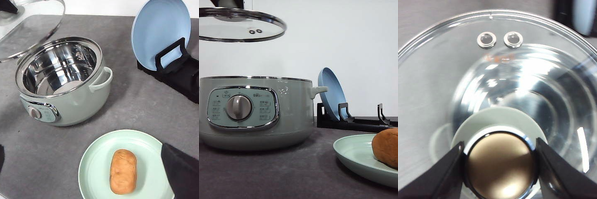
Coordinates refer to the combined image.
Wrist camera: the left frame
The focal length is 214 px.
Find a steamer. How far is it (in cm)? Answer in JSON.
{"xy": [62, 81], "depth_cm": 67.4}
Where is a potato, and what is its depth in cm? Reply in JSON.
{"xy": [123, 172], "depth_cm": 41.0}
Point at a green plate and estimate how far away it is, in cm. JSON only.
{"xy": [93, 175], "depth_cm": 46.8}
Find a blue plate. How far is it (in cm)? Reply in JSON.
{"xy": [161, 26], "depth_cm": 60.1}
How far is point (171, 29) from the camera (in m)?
0.61
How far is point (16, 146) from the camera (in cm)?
58.4
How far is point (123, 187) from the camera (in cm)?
40.1
